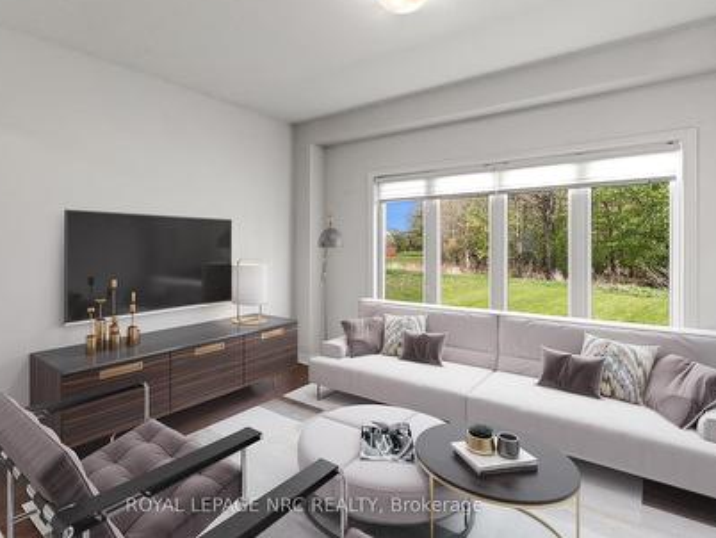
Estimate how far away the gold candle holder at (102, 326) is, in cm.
293.4
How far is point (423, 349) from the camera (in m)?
3.365
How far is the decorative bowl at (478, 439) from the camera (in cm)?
181.2
